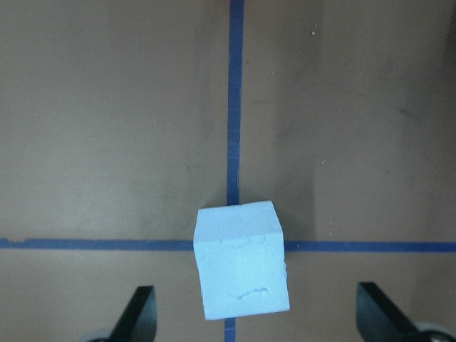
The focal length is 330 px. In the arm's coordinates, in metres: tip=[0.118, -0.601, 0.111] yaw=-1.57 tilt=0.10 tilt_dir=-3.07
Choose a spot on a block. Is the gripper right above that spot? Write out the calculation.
Block: at (238, 239)
Spot straight below the gripper: (246, 240)
Gap right in the picture ~ -0.006 m
Gap up in the picture ~ 0.001 m
Picture right, in the arm's axes = (cos(yaw), sin(yaw)) = (cos(-1.57), sin(-1.57)) = (0.001, -1.000)
Picture up, in the arm's axes = (-sin(yaw), cos(yaw)) = (1.000, 0.001)
Move = gap right * picture right + gap up * picture up = -0.006 * (0.001, -1.000) + 0.001 * (1.000, 0.001) = (0.001, 0.006) m
Target = tip + move = (0.118, -0.601) + (0.001, 0.006) = (0.119, -0.595) m
Length of the move = sqrt(0.001**2 + 0.006**2) = 0.006 m
Lined up (within 0.02 m)? 0.006 < 0.02, so yes
